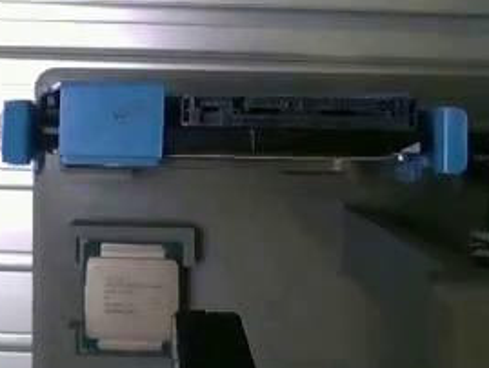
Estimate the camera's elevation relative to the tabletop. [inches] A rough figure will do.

It's 13 inches up.

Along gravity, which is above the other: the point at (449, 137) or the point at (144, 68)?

The point at (449, 137) is higher.

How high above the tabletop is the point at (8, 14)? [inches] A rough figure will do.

Its height is 0 inches.

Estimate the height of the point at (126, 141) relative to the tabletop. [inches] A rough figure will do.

Its height is 6 inches.

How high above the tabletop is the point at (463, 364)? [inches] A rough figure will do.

It's 6 inches up.

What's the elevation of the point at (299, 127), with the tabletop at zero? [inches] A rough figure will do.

It's 6 inches up.

